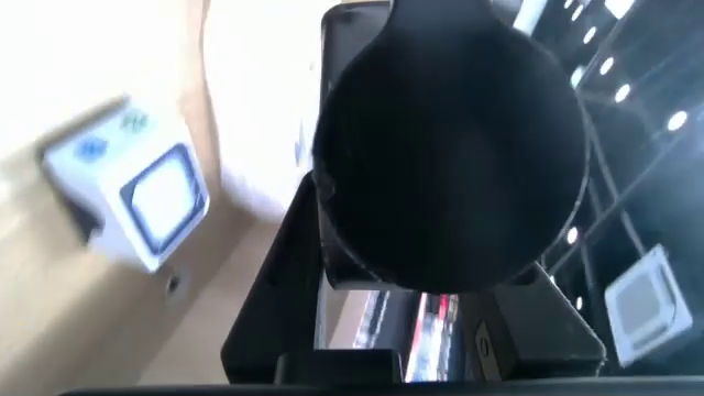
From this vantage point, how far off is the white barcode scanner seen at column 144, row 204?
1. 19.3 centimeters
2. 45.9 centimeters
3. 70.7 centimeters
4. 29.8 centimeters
4. 29.8 centimeters
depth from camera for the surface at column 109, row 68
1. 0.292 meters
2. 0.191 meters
1. 0.292 meters
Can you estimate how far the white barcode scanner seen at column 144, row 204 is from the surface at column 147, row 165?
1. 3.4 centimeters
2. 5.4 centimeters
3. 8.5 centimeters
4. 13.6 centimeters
1. 3.4 centimeters
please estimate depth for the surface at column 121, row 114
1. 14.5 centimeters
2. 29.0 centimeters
2. 29.0 centimeters
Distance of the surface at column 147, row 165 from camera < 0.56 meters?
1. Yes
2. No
1. Yes
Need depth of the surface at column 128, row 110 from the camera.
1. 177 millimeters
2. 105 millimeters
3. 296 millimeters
3. 296 millimeters
